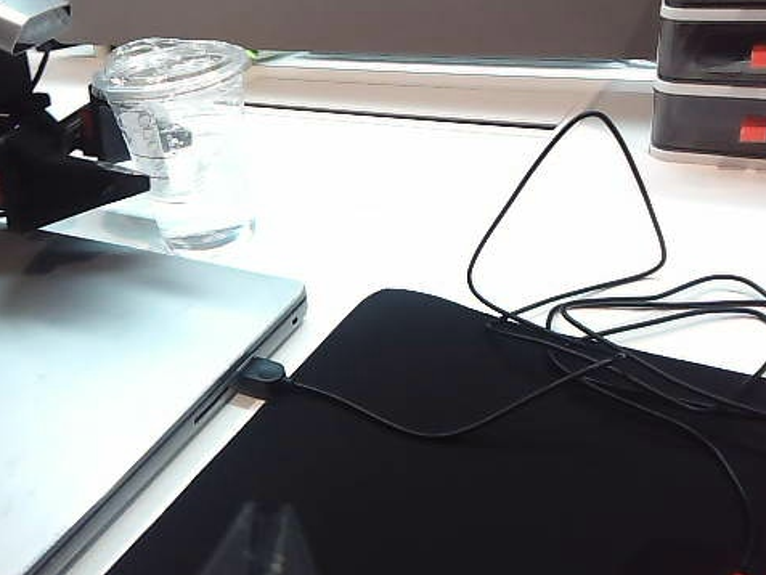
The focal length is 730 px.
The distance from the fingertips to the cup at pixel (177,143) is 36.9 cm.
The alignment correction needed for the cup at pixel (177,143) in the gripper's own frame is 9.5 cm left and 9.2 cm down.
